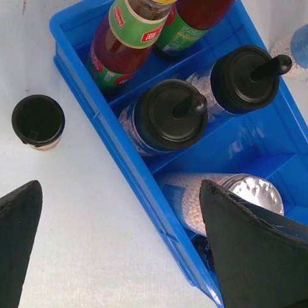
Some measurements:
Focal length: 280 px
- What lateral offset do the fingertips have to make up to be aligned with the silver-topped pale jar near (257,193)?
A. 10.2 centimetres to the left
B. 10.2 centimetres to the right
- B. 10.2 centimetres to the right
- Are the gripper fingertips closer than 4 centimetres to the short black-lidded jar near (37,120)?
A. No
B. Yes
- A. No
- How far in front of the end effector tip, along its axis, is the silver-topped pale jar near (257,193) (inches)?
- 1.0 inches
